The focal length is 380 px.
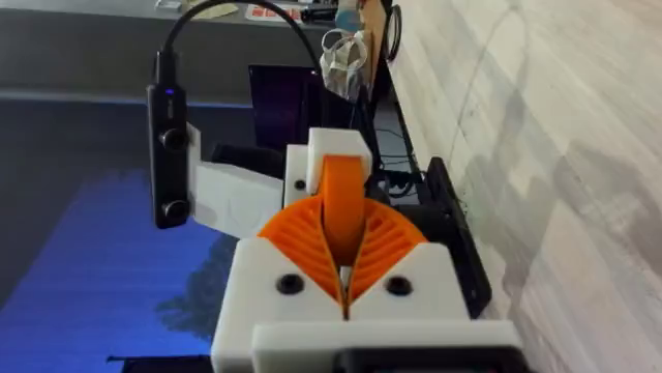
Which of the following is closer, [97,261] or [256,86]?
[256,86]

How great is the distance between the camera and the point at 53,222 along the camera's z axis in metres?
2.394

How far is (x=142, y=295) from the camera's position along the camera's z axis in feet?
7.111

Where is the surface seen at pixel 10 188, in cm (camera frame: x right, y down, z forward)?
(-217.0, 4.8, 252.2)

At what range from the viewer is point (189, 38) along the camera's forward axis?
2.644 meters

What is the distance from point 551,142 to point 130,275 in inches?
96.68

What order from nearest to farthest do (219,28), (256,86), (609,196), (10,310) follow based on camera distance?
(609,196)
(256,86)
(10,310)
(219,28)

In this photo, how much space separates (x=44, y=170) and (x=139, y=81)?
0.900m

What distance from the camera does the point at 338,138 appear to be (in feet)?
0.821

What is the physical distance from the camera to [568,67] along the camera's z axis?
26.2 centimetres

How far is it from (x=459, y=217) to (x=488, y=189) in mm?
60

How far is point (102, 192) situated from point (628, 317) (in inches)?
114.66

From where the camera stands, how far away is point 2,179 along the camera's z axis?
2550mm

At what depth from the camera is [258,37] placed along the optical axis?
263.9 cm

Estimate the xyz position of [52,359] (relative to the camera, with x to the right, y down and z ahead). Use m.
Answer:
(-1.468, 0.922, 1.955)

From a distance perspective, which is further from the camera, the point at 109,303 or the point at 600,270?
the point at 109,303

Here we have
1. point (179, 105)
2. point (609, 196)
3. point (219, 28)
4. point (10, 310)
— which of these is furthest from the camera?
point (219, 28)

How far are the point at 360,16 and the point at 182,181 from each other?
1.461 meters

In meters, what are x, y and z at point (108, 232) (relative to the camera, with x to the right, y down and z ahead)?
(-1.432, 0.325, 2.378)

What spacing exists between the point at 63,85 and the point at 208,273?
196.6 cm

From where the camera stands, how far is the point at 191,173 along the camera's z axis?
12.78 inches

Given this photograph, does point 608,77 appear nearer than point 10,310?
Yes

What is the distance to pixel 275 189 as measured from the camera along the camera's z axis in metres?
0.292
